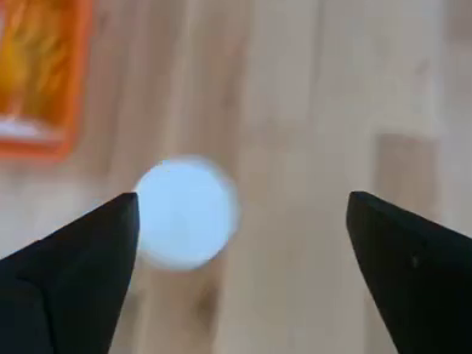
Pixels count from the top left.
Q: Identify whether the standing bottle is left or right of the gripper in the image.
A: left
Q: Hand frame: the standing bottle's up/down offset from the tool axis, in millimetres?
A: down by 28
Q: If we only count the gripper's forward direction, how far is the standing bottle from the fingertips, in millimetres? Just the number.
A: 47
